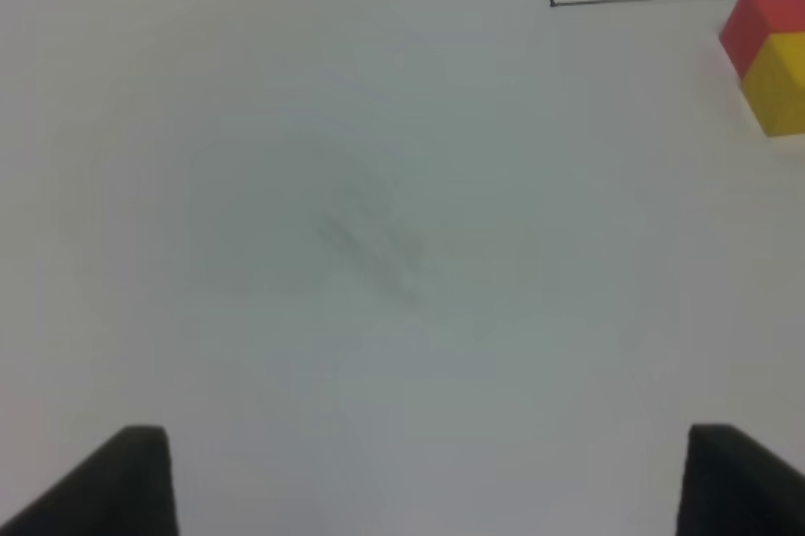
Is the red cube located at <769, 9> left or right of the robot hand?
right

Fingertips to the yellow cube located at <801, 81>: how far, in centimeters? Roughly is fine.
36

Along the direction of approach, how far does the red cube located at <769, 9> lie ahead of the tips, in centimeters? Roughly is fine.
35

